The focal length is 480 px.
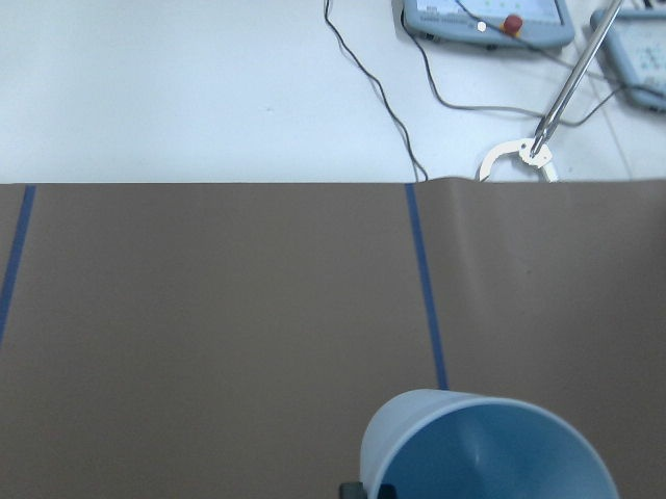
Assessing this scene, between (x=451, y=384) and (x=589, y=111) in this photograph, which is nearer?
(x=451, y=384)

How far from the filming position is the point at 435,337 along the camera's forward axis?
17.40 inches

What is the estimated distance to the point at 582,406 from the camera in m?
0.42

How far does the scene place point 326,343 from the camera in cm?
43.4

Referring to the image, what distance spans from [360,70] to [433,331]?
427mm

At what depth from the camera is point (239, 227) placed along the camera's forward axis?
473mm

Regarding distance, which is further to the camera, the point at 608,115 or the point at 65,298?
the point at 608,115

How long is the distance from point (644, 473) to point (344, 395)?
0.855 ft

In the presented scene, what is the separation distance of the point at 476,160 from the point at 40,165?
1.824ft

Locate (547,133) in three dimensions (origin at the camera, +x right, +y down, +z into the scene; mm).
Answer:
(279, -155, 629)

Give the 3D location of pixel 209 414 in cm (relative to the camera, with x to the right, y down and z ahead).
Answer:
(-10.3, 13.5, 40.4)

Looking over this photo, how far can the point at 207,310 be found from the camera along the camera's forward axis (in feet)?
1.44

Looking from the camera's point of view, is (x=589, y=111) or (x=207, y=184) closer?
(x=207, y=184)

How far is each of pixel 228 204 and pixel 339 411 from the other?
0.23 metres

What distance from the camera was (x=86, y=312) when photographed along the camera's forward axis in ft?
1.42

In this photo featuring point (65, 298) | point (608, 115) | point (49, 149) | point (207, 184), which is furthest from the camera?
point (608, 115)

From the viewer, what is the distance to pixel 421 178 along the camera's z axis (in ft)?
2.05

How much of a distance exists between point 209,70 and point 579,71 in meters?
0.50

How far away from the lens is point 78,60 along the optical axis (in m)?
0.68

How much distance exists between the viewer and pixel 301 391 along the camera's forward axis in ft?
1.36

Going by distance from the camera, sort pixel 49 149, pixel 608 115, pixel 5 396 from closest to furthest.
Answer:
pixel 5 396
pixel 49 149
pixel 608 115

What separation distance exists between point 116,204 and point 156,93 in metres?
0.26

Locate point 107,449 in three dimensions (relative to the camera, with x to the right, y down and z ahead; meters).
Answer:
(-0.181, 0.159, 0.388)
